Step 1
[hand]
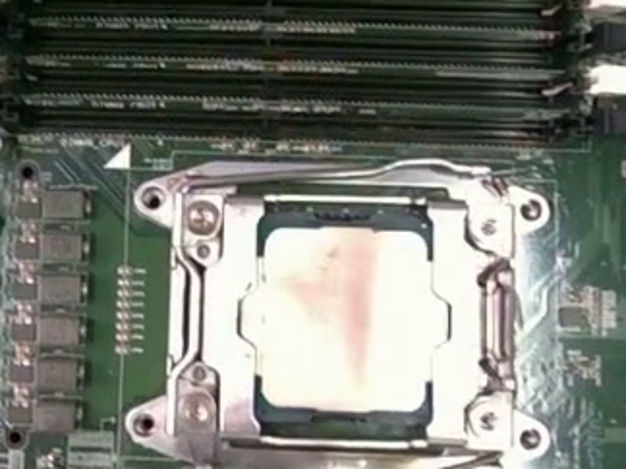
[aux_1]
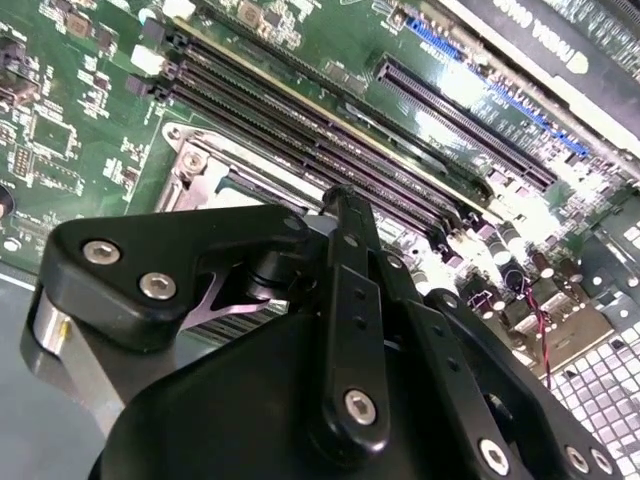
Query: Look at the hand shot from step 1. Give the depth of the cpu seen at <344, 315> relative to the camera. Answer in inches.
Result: From the look of it, the cpu seen at <344, 315> is 7.3 inches from the camera.
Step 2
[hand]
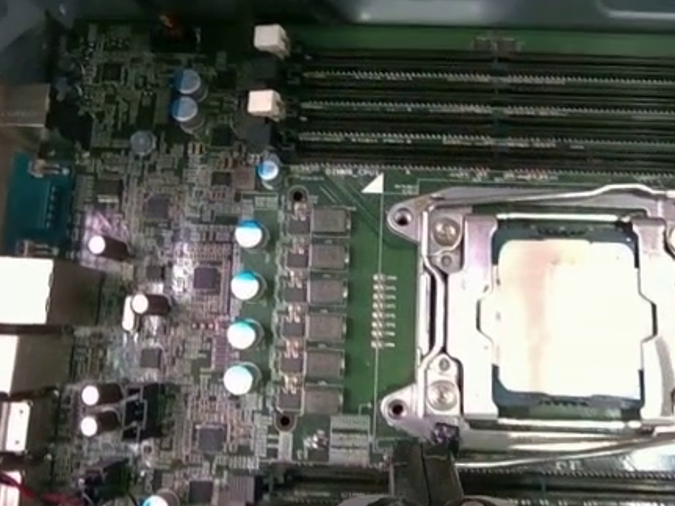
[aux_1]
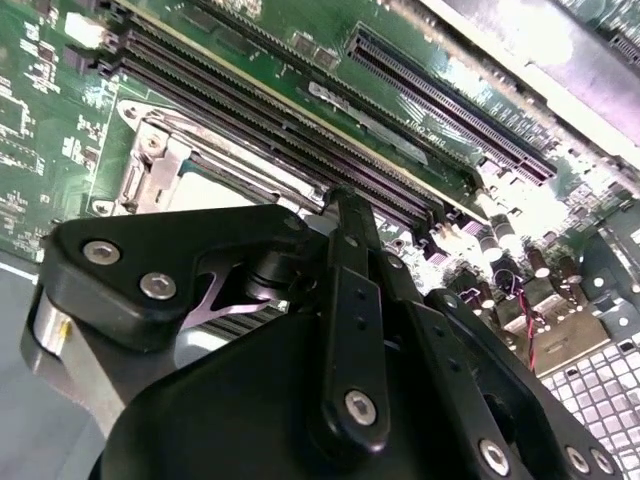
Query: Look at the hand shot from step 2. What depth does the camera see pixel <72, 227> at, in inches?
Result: The distance from the camera to pixel <72, 227> comes out to 7.7 inches.
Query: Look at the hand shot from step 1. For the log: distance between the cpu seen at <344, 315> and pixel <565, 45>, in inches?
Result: A string stretched from the cpu seen at <344, 315> to pixel <565, 45> would measure 3.3 inches.
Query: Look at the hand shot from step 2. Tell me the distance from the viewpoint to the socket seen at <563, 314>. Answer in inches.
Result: Looking through the camera, the socket seen at <563, 314> is about 6.8 inches away.
